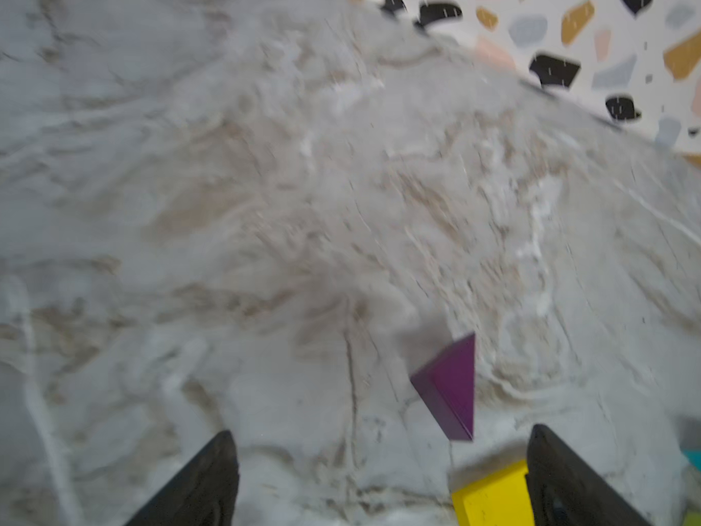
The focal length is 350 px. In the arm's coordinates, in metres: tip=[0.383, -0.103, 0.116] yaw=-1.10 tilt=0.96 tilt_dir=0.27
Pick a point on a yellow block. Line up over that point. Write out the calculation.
Yellow block: at (493, 507)
Where the gripper would land: (324, 440)
Offset right in the picture ≈ 0.092 m
Offset up in the picture ≈ -0.030 m
Picture right, in the arm's axes = (cos(yaw), sin(yaw)) = (cos(-1.10), sin(-1.10)) = (0.454, -0.891)
Picture up, in the arm's axes = (-sin(yaw), cos(yaw)) = (0.891, 0.454)
Move = offset right * picture right + offset up * picture up = 0.092 * (0.454, -0.891) + (-0.030) * (0.891, 0.454) = (0.015, -0.096) m
Goal = tip + move = (0.383, -0.103) + (0.015, -0.096) = (0.398, -0.199) m
Length of the move = sqrt(0.015^2 + (-0.096)^2) = 0.097 m
Lined up already (within 0.02 m)? 0.097 >= 0.02, so no
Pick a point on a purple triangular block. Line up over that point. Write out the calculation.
Purple triangular block: at (442, 382)
Where the gripper would land: (324, 440)
Offset right in the picture ≈ 0.059 m
Offset up in the picture ≈ 0.027 m
Picture right, in the arm's axes = (cos(yaw), sin(yaw)) = (cos(-1.10), sin(-1.10)) = (0.454, -0.891)
Picture up, in the arm's axes = (-sin(yaw), cos(yaw)) = (0.891, 0.454)
Move = offset right * picture right + offset up * picture up = 0.059 * (0.454, -0.891) + 0.027 * (0.891, 0.454) = (0.051, -0.040) m
Goal = tip + move = (0.383, -0.103) + (0.051, -0.040) = (0.434, -0.143) m
Length of the move = sqrt(0.051^2 + (-0.040)^2) = 0.065 m
Lined up already (within 0.02 m)? 0.065 >= 0.02, so no
